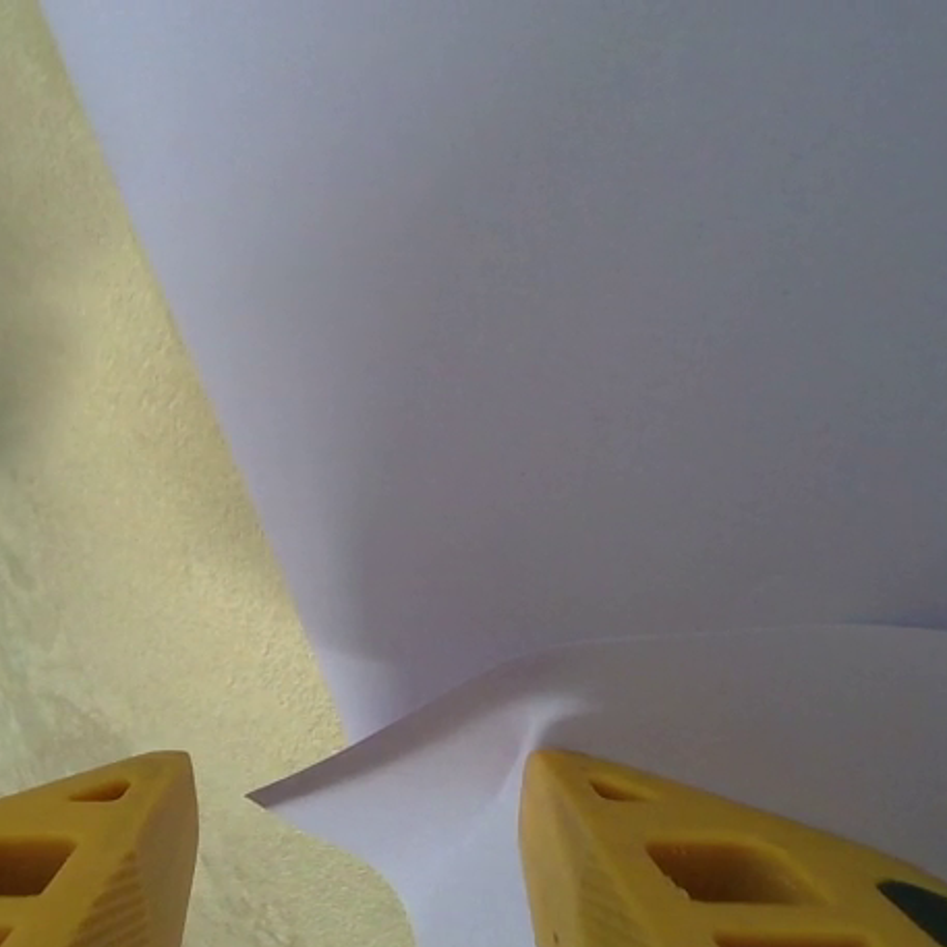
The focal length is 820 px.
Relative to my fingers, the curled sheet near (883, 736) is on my right.
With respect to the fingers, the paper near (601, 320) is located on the right.
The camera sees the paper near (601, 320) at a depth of 0.07 m.
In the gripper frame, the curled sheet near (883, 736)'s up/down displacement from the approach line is 0.03 m up.
